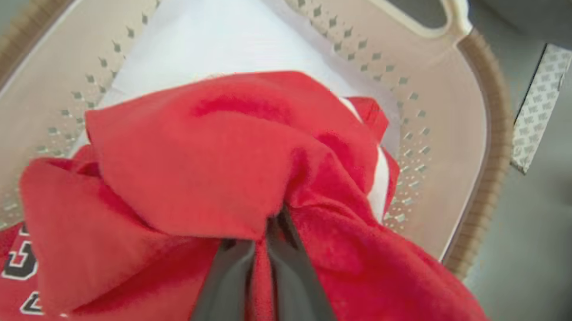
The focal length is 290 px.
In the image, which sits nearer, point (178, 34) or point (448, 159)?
point (448, 159)

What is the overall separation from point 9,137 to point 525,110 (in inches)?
19.56

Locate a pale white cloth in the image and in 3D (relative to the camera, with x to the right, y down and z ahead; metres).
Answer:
(231, 30), at (-0.038, -0.091, 0.204)

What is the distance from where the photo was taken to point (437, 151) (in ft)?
0.574

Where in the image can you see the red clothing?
(208, 153)

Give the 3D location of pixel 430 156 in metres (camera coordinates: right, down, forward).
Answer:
(0.086, -0.002, 0.180)

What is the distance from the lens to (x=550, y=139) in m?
0.373

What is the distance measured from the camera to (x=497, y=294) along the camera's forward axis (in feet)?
1.072

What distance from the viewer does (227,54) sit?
0.670 ft

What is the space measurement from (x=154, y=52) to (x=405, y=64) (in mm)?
162

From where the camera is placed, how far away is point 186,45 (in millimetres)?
198

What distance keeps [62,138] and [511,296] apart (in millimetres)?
467

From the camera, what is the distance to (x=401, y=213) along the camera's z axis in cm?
17.9

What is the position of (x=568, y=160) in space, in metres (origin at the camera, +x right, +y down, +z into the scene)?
(0.352, 0.000, 0.376)

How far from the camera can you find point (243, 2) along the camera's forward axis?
0.198 m

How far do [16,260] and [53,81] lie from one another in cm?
10.0

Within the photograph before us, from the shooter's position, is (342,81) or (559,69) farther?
(559,69)

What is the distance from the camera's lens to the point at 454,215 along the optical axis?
5.77 inches

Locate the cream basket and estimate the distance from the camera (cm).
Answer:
(467, 111), 16.0 cm
